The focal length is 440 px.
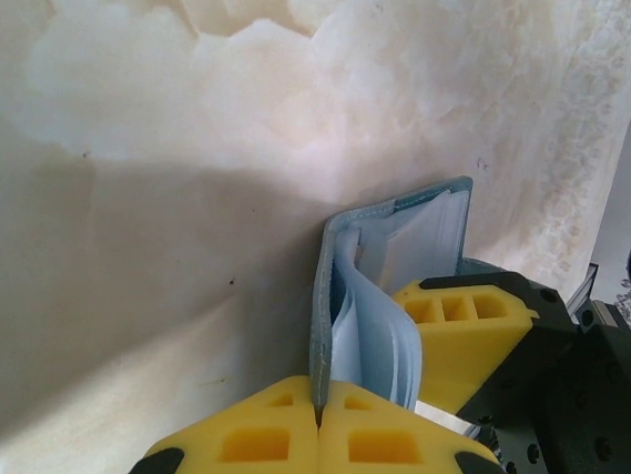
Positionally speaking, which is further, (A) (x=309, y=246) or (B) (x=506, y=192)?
(B) (x=506, y=192)

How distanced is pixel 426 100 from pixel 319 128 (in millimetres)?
59

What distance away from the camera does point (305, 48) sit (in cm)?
11.3

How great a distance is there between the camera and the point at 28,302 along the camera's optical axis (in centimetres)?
7.9

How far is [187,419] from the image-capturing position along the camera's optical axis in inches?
4.57

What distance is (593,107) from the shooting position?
0.365 meters

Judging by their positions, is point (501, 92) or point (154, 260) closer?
point (154, 260)

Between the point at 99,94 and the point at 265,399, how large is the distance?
0.063 metres

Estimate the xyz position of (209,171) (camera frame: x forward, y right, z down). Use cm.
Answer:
(10.1, -2.5, -1.5)

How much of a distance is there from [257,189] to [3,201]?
0.183ft

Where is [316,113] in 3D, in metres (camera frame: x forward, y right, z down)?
(0.122, 0.000, -0.034)

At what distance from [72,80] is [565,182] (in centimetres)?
37.8

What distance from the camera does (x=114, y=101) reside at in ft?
0.267

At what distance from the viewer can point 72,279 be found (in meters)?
0.084

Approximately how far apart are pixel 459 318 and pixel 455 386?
0.030 meters

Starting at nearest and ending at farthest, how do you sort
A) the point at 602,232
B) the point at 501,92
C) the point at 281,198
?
the point at 281,198 < the point at 501,92 < the point at 602,232

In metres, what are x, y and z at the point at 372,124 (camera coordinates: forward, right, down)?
(0.142, 0.018, -0.036)

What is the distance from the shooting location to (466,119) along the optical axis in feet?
0.629

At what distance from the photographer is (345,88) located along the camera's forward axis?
0.421 feet

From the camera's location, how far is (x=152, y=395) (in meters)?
0.105

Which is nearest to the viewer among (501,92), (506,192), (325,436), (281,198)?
(325,436)

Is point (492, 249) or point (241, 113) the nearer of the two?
point (241, 113)

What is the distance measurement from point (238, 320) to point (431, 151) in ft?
0.346
